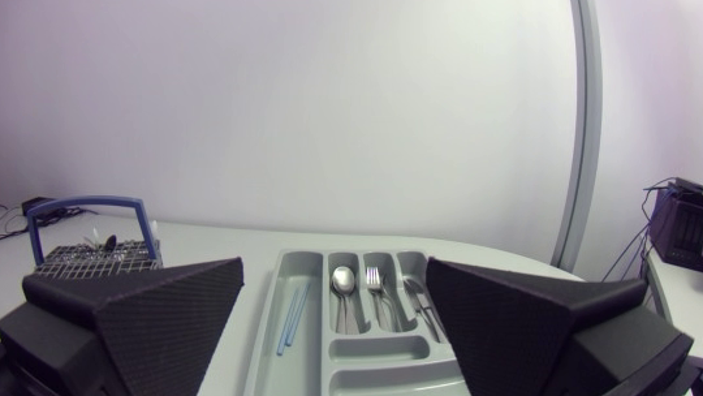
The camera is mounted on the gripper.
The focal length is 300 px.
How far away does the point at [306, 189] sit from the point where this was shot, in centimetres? about 78.0 centimetres
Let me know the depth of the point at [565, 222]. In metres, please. about 0.592 metres
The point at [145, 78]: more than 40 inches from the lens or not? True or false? false
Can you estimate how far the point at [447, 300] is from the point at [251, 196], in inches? about 30.0 inches
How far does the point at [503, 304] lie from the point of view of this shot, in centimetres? about 6.0 centimetres
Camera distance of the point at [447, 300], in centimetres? about 8.7 centimetres
